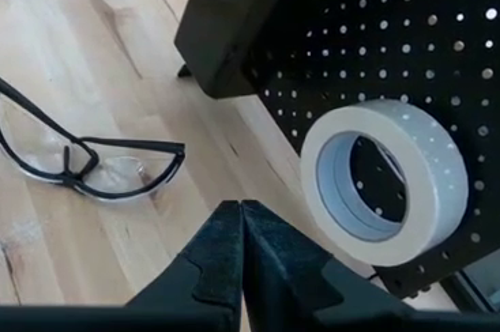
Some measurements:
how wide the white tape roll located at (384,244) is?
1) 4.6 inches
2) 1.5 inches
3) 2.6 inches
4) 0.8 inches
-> 1
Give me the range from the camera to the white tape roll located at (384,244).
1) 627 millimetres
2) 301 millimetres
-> 2
